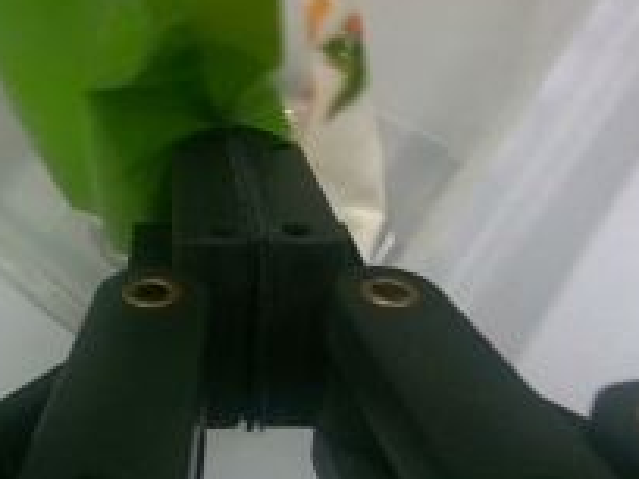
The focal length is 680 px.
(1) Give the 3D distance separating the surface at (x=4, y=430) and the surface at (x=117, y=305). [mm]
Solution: 19mm.
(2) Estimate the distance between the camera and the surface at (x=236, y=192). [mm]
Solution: 96mm.
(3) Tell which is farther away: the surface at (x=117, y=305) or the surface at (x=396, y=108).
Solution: The surface at (x=396, y=108).
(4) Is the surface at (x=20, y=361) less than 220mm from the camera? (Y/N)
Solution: Y.
